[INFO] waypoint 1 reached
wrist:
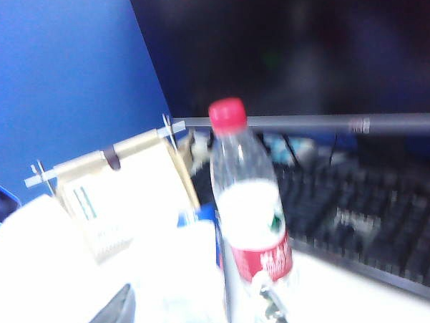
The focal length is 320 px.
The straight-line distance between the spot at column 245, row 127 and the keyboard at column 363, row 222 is 20.3 cm.
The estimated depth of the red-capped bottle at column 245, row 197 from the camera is 29.6 cm.
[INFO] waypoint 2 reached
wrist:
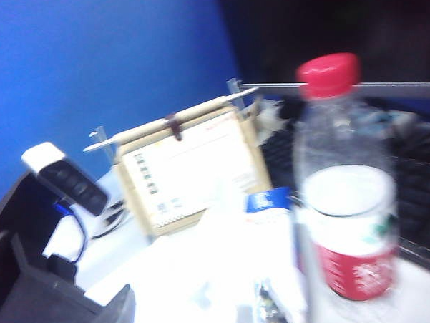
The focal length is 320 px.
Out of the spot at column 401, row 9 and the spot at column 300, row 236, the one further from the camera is the spot at column 300, row 236.
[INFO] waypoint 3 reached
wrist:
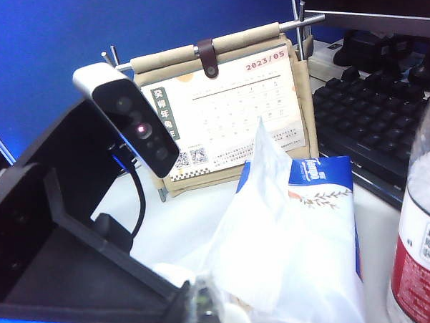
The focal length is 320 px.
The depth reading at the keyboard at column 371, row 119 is 33.7 cm.
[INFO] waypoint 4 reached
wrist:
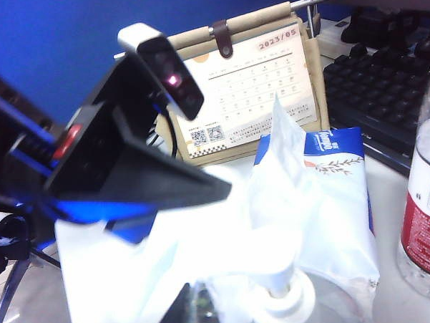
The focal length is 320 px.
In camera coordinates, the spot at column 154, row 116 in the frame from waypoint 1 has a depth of 79.2 cm.
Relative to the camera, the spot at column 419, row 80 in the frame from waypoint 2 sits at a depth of 30.7 cm.
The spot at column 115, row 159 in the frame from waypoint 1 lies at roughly 50.7 cm from the camera.
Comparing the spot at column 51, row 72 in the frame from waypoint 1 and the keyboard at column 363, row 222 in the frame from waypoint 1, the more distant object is the spot at column 51, row 72 in the frame from waypoint 1.
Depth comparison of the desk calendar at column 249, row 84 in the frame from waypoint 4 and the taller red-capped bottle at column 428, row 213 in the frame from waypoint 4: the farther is the desk calendar.
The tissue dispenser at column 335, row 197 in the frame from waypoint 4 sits 24.8 cm from the camera.
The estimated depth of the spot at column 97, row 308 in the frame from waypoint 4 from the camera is 31.2 cm.
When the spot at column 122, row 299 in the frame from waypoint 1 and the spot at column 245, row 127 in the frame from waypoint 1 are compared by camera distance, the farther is the spot at column 245, row 127 in the frame from waypoint 1.
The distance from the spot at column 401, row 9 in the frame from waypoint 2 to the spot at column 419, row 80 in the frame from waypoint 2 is 6.8 cm.
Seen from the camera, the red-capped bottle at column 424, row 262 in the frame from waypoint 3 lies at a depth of 15.8 cm.
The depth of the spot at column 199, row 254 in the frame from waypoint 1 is 37.1 cm.
